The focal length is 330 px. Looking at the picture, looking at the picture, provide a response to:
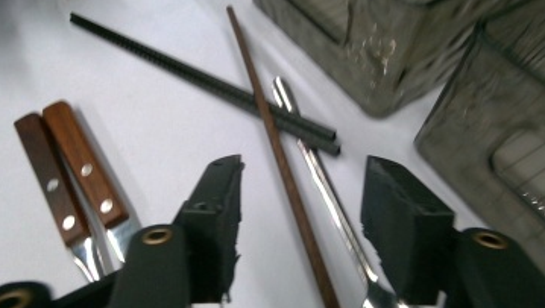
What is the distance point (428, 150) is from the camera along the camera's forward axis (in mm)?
170

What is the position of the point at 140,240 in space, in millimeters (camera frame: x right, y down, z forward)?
(-26, 17, 65)

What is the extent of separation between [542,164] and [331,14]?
0.14 metres

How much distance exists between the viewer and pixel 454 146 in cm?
15.2

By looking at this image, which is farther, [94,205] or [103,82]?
[103,82]

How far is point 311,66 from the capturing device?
0.22 m

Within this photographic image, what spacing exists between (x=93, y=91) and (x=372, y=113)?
0.18m

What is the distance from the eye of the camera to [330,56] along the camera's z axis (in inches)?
7.82

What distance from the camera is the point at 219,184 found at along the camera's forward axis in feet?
0.28

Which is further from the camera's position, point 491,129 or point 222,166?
point 491,129

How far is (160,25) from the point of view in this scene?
0.26 m

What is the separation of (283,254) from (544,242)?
0.354 feet

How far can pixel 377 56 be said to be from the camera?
0.17 meters

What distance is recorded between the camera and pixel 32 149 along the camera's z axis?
187 mm

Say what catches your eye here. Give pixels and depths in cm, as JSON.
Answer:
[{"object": "brown chopstick", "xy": [283, 175], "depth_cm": 17.0}, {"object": "steel spoon", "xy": [328, 193], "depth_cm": 17.2}]

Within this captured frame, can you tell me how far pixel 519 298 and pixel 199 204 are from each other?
6.0 centimetres

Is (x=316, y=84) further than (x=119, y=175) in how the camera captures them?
Yes

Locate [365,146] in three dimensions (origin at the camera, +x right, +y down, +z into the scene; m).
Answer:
(0.052, -0.004, 0.186)
